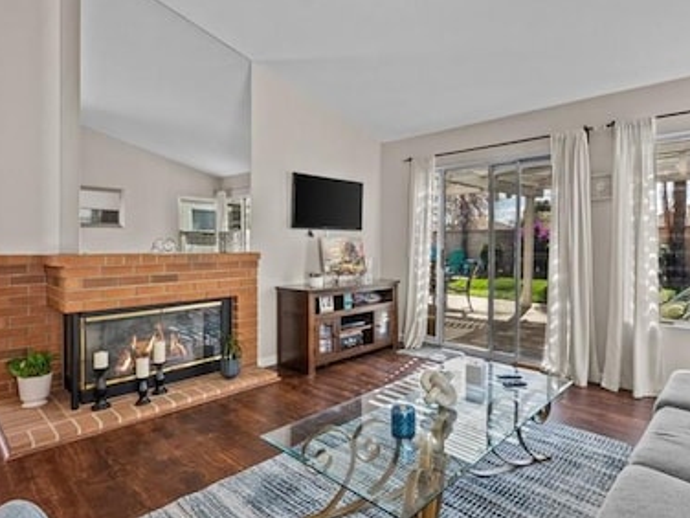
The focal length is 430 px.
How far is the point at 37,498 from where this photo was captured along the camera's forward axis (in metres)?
2.21

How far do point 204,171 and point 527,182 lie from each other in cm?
295

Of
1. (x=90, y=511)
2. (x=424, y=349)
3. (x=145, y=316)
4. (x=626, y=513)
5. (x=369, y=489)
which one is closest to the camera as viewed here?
(x=626, y=513)

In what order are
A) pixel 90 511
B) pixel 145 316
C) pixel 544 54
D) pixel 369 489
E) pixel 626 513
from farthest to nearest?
pixel 145 316, pixel 544 54, pixel 90 511, pixel 369 489, pixel 626 513

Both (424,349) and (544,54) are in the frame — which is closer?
(544,54)

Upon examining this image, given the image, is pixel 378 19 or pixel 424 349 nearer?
pixel 378 19

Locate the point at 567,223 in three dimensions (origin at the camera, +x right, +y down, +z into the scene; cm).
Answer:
(194, -31, 347)

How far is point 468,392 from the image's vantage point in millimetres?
2446

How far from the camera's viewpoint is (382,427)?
209cm

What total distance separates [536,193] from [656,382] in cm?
186

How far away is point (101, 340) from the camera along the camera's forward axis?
129 inches

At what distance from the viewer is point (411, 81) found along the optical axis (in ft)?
11.8

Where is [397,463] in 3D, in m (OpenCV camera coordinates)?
(0.23, 0.82, 1.77)

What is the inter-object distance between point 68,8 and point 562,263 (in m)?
4.23

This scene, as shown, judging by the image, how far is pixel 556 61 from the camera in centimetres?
290

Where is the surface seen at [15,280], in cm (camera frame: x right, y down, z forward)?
(-217, 13, 324)

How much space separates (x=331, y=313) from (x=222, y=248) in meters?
1.12

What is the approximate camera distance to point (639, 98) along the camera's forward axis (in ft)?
10.1

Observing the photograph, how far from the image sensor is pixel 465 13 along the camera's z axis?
8.59 ft

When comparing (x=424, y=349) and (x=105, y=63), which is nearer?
(x=105, y=63)

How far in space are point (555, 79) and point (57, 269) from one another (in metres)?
3.83

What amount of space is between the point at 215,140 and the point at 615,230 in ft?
11.3

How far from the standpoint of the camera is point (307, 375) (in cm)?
390
